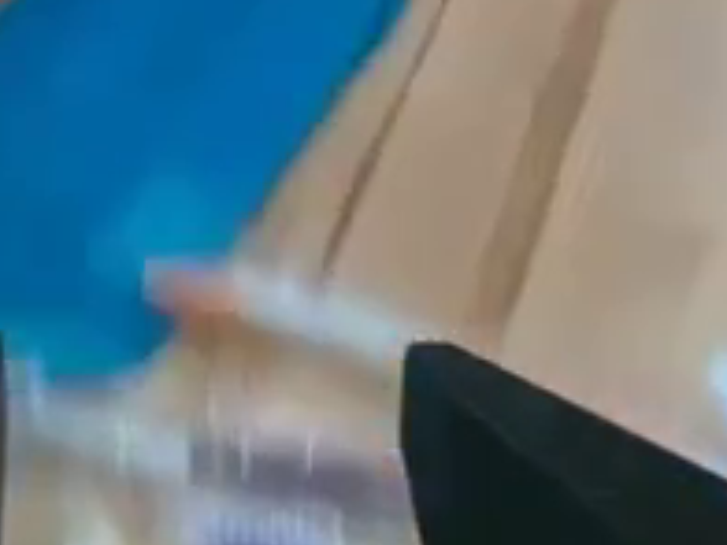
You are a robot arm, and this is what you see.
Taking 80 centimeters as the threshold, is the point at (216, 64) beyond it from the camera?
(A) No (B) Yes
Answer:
A
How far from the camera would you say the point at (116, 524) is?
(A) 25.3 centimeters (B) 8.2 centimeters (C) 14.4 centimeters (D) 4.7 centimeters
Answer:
A
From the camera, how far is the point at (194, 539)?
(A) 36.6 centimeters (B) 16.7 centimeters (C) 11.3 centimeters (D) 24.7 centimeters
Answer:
D
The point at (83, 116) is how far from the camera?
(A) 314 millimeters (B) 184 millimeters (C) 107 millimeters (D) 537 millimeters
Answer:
A
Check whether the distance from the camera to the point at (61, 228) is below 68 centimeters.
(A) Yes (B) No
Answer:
A
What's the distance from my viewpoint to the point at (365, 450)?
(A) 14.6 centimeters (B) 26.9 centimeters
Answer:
B
